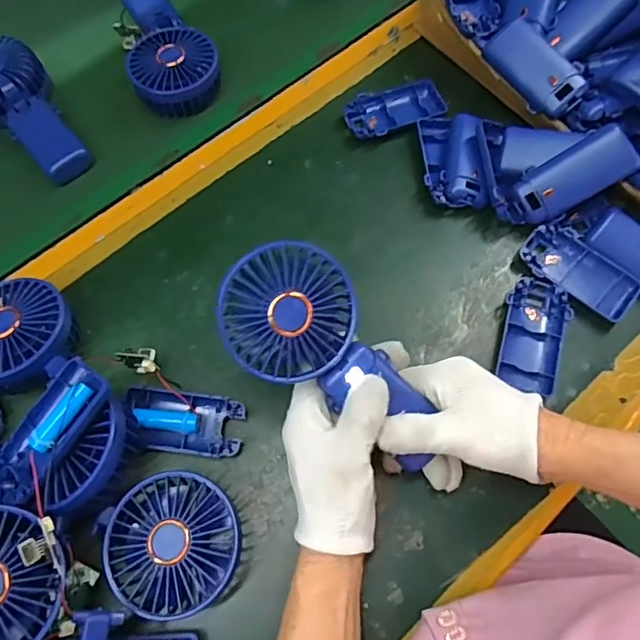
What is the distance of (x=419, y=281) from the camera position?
477 millimetres

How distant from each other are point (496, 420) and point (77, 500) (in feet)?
0.884

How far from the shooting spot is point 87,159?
50.4 centimetres

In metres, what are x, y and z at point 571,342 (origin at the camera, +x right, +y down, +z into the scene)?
(0.201, 0.018, 0.447)

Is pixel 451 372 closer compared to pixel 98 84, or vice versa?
pixel 451 372

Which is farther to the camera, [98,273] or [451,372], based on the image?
[98,273]

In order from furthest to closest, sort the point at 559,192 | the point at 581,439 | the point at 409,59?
the point at 409,59
the point at 559,192
the point at 581,439

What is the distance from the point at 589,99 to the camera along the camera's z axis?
1.552 ft

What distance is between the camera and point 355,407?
34.3 cm

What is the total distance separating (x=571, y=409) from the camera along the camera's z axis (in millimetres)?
432

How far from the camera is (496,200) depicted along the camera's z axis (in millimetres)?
474

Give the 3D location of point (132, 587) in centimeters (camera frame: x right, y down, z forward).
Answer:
(-11.9, 17.0, 35.1)

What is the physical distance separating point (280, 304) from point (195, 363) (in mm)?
135

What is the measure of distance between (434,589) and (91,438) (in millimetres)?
256

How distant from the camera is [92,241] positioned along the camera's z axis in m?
0.476

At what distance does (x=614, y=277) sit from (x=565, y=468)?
7.77 inches

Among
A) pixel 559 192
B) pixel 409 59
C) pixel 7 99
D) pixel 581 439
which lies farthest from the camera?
pixel 409 59

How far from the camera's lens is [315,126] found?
52.5 cm

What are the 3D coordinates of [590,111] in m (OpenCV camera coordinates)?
(0.230, -0.178, 0.469)

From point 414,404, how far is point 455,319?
4.64 inches

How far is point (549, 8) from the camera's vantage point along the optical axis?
48.3 cm

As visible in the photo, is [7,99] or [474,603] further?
[7,99]

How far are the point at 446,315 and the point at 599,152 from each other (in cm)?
17.7
